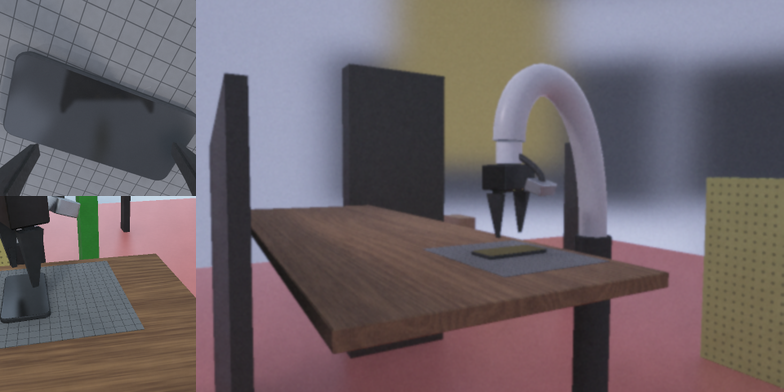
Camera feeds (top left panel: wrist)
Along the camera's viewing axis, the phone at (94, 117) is 137mm out.
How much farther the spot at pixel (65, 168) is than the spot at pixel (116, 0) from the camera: 53mm.
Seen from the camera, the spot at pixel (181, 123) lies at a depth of 134mm.
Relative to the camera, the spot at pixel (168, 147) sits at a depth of 143mm.
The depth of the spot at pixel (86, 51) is 128mm.
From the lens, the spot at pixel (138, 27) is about 119mm away.
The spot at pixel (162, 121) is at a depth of 135mm.
